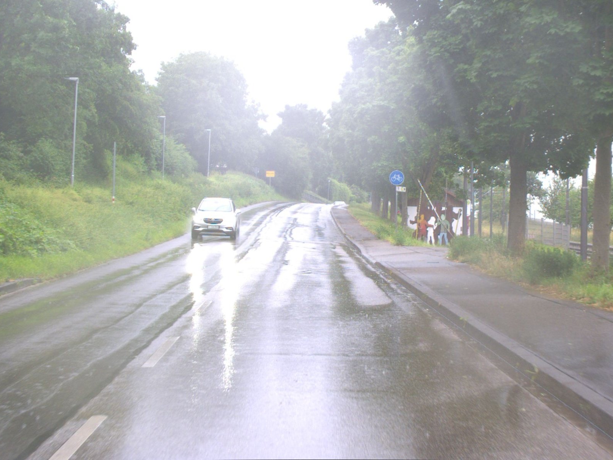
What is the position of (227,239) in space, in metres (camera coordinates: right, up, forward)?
(-3.18, -0.40, 53.06)

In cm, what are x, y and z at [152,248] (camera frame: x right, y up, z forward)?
(-481, -56, 4098)

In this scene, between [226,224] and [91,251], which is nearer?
[91,251]

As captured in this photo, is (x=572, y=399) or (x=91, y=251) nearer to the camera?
(x=572, y=399)

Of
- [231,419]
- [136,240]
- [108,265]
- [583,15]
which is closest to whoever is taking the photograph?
[231,419]

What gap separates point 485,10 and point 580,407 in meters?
12.5

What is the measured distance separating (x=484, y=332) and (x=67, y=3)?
41.3 m

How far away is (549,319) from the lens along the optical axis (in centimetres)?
1636

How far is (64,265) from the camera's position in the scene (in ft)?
90.2

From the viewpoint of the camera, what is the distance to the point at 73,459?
26.5 feet

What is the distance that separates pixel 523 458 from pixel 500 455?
10.3 inches

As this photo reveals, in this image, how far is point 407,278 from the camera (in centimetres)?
2778

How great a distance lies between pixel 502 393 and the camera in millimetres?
11305

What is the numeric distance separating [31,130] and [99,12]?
46.1 feet

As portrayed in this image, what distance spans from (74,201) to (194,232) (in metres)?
12.8

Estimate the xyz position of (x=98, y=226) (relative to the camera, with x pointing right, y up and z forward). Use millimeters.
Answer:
(-5954, 103, 37618)

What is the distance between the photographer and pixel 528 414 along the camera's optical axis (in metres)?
9.91

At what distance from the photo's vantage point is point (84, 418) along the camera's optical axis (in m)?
9.62

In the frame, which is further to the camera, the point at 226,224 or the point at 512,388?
the point at 226,224

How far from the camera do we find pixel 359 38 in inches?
3100

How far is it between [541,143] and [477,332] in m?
17.3

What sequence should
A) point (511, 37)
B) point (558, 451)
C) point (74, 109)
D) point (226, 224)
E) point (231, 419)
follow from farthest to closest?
1. point (74, 109)
2. point (226, 224)
3. point (511, 37)
4. point (231, 419)
5. point (558, 451)

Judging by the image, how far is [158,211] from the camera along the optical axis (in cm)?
5389
